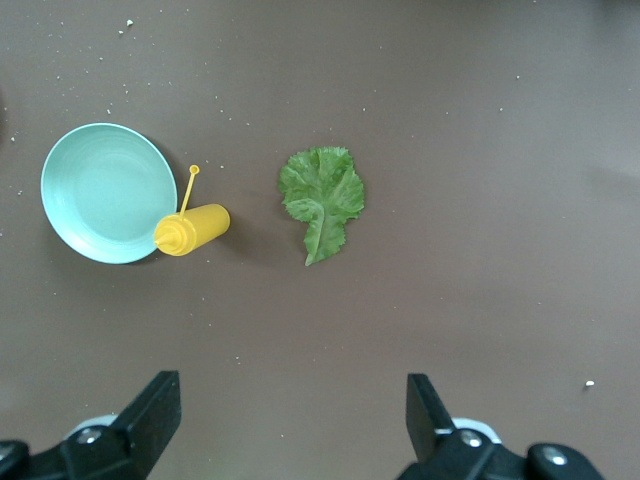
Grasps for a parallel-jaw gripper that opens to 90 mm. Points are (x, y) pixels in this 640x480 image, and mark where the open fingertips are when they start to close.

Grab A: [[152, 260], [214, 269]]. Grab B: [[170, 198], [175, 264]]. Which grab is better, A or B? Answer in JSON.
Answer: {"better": "B", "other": "misses"}

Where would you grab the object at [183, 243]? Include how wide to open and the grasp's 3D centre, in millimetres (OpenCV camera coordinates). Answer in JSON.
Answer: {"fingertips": [[163, 198], [205, 264]], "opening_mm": 89, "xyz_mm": [-159, -12, 444]}

